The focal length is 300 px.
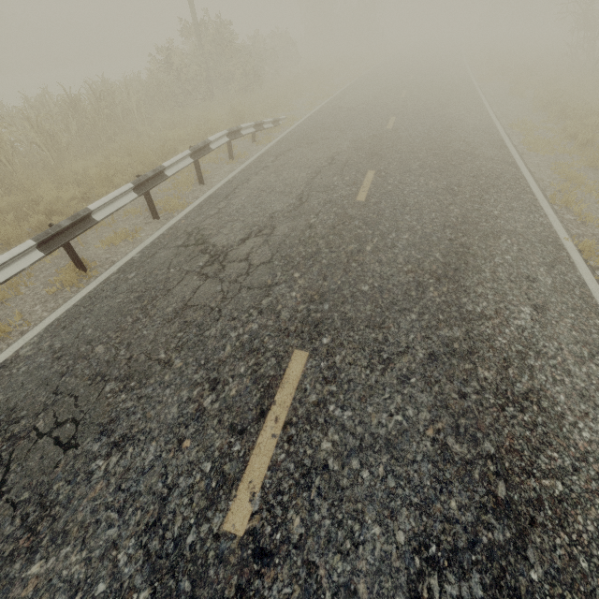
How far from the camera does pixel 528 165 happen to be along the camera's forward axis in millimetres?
8023

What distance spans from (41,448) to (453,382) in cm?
408

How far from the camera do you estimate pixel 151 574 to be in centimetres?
210

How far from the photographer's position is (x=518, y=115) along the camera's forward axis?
12062 millimetres

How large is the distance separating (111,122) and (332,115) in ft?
28.7

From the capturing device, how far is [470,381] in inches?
123

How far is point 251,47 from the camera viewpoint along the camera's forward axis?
1850 cm

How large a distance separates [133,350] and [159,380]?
66 centimetres

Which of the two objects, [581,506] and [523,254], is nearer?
[581,506]

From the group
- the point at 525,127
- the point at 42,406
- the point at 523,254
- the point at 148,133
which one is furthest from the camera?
the point at 148,133

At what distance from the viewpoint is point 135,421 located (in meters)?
2.95

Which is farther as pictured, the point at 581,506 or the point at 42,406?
the point at 42,406

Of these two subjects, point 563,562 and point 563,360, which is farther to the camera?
point 563,360

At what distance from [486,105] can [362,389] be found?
15446mm

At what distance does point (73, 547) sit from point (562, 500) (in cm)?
378

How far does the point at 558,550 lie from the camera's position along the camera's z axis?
2.14 m

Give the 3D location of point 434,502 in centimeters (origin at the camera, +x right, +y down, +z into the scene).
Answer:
(106, 159, 236)

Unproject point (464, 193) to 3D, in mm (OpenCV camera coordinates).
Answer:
(3568, -2294, 6469)

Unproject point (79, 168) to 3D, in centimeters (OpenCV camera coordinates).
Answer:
(-616, -368, 838)

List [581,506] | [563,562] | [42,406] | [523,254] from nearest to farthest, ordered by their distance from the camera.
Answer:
[563,562], [581,506], [42,406], [523,254]

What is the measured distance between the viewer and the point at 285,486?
2465 mm

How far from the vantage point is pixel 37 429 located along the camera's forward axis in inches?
117

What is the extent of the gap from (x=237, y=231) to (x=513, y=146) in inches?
347
